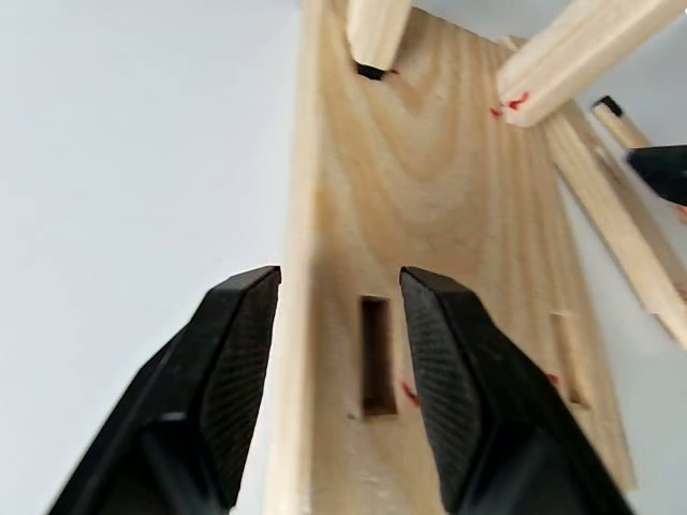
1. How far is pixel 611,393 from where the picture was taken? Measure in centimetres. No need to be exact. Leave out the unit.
16
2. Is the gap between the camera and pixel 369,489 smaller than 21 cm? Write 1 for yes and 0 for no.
1
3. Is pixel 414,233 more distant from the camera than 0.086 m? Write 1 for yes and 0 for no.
1
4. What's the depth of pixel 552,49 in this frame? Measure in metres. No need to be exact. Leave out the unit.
0.18
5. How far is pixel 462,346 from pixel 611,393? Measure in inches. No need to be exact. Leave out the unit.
6
